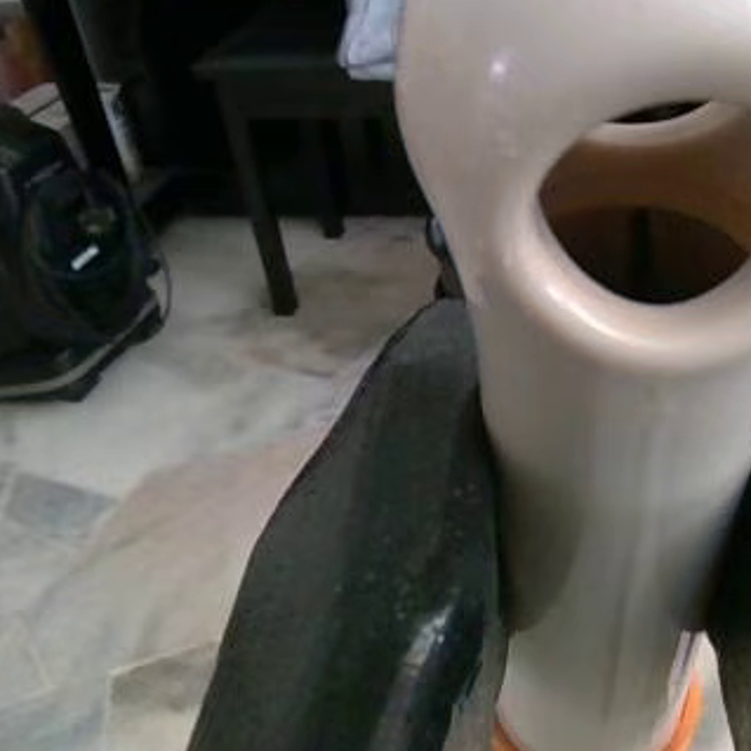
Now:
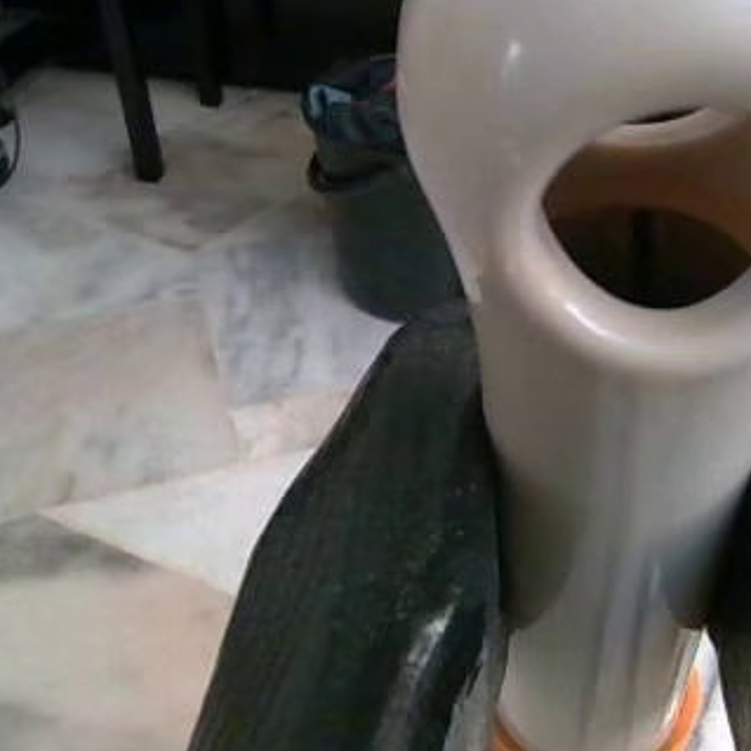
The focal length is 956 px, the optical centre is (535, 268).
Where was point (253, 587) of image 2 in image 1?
on the gripper
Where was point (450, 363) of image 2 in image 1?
on the gripper
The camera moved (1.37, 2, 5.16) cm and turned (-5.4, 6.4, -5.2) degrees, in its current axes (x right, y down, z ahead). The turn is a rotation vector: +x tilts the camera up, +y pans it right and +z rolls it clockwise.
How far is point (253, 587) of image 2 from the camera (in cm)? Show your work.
Match in image 1: it moves with the camera, so can't triangulate
Depth by eye: about 6.2 cm
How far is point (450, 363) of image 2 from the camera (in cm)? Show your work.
Match in image 1: it moves with the camera, so can't triangulate
Depth by eye: about 7.8 cm
